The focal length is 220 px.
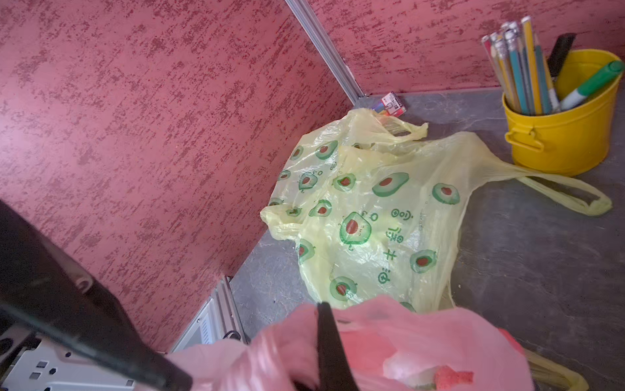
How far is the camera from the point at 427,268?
32.3 cm

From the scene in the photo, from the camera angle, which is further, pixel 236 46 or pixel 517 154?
pixel 236 46

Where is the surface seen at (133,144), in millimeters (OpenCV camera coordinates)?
(-420, -112, 514)

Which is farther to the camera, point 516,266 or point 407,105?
point 407,105

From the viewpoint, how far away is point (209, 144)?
597mm

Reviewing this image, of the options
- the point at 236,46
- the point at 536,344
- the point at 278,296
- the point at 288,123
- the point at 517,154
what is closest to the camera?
the point at 536,344

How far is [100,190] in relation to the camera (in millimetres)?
508

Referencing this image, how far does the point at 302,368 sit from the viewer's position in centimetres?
6.5

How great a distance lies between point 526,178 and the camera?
1.032 feet

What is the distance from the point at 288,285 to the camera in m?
0.526

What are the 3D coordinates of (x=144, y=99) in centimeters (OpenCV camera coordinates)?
(-38.6, -20.5, 50.1)

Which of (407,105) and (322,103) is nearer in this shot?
(407,105)

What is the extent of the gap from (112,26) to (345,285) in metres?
0.663

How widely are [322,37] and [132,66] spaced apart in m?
0.487

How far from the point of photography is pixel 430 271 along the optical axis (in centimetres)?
31.8

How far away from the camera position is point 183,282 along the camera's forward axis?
0.667 meters

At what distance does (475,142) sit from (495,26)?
0.190m

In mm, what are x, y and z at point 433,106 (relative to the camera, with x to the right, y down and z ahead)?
(282, -194, 517)

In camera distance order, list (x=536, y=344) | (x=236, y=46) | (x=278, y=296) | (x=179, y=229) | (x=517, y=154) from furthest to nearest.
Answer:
1. (x=179, y=229)
2. (x=236, y=46)
3. (x=278, y=296)
4. (x=517, y=154)
5. (x=536, y=344)

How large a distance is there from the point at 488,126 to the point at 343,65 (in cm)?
45.9

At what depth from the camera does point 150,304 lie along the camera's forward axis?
0.638m

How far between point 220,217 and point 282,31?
0.526 meters

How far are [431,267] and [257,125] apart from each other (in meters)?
0.548
